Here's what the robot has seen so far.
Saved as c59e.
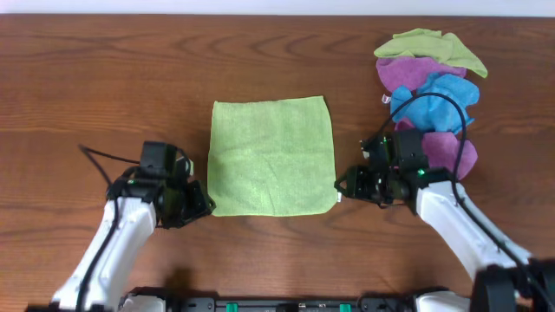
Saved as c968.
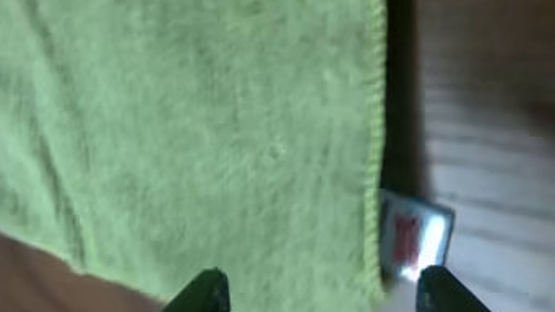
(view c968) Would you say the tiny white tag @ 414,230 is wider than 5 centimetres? no
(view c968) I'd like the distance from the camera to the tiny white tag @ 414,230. Its depth is about 14.0 centimetres.
